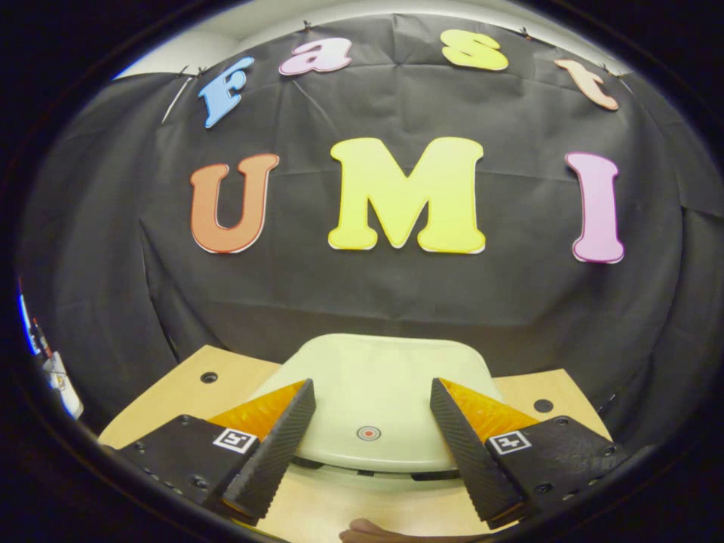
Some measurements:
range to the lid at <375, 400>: 16.3cm
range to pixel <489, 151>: 41.3cm
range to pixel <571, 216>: 36.4cm
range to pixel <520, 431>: 5.7cm
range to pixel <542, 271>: 42.2cm
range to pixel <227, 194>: 56.9cm
